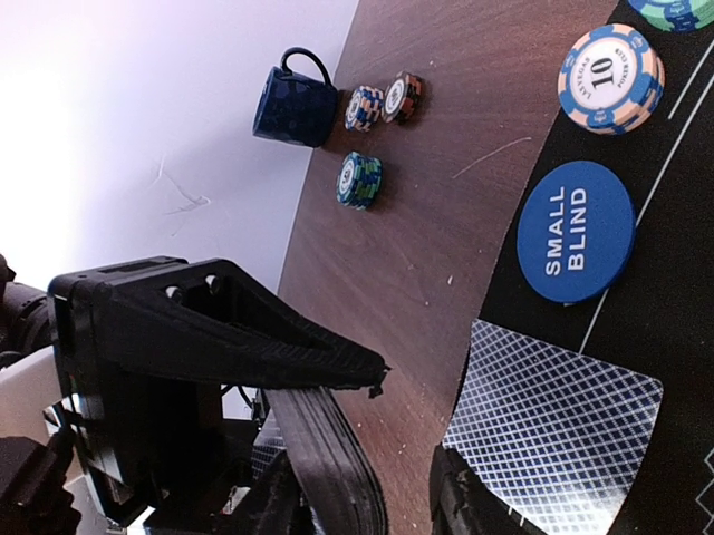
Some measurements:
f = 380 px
[request] How far ahead, along the approach direction, is the blue disc seen at [576, 225] from the gripper fingers in centimeters? Digits only.
[reply] 4.4
[request] Is the gripper currently to the right of the blue disc seen at [576, 225], so that it must move left? Reply YES or NO.
[reply] NO
[request] I'm trying to aim at the dark mug — tell me the sideways and up/down shift. Use centimeters. Digits only. Use signs: + is right and up.
[reply] -7.8, 8.5
[request] If the gripper moves 50 centimeters in the direction it points, is it still short of the dark mug, or not? Reply YES or NO.
[reply] NO
